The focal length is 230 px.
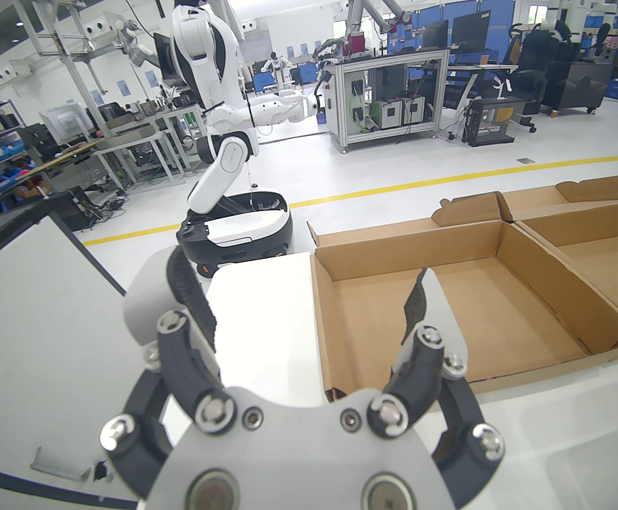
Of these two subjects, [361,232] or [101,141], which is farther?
[101,141]

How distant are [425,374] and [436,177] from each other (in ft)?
8.12

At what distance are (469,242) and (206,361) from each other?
43.5 cm

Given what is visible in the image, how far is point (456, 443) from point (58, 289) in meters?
0.59

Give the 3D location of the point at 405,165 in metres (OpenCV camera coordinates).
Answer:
(1.101, -0.969, 2.397)

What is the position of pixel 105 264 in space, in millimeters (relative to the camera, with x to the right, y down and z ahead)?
(-1817, 67, 2060)

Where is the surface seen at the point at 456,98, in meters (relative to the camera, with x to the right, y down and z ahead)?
(1.818, -1.859, 2.563)

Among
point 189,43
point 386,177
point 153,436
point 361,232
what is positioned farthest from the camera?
point 386,177

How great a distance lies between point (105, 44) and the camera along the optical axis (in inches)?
129.29

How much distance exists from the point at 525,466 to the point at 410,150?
10.013 ft

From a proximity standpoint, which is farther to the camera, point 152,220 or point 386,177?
point 152,220

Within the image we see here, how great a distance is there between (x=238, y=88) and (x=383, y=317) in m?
1.17

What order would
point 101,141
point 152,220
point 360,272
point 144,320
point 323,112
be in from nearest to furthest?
point 144,320 < point 360,272 < point 152,220 < point 101,141 < point 323,112

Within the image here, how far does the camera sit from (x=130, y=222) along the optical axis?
261.5 cm

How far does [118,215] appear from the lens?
284.3cm

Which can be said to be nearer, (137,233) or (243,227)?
(243,227)

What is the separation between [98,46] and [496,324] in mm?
5844

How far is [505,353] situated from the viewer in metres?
0.27

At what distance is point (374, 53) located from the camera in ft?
8.49

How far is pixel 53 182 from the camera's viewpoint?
279.7 cm

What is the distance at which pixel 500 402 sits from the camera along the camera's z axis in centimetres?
23.0

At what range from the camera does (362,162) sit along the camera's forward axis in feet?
8.64

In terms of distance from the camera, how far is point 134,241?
7.422 ft
